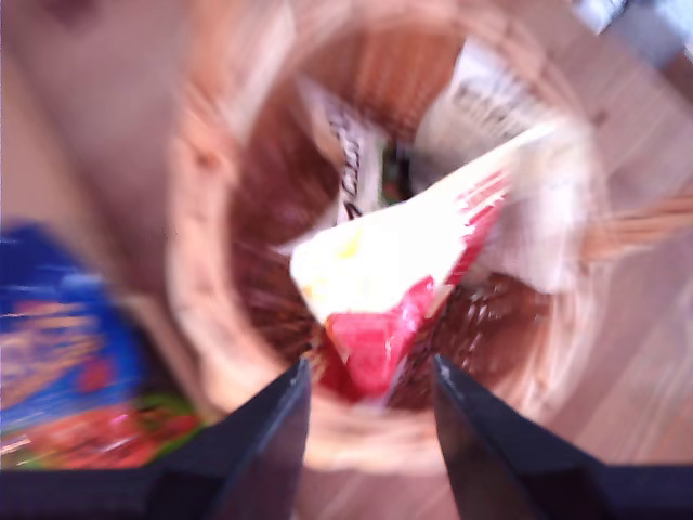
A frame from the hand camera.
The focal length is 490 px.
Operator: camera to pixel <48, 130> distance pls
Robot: 292 mm
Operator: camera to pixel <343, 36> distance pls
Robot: 228 mm
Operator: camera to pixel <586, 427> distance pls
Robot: 313 mm
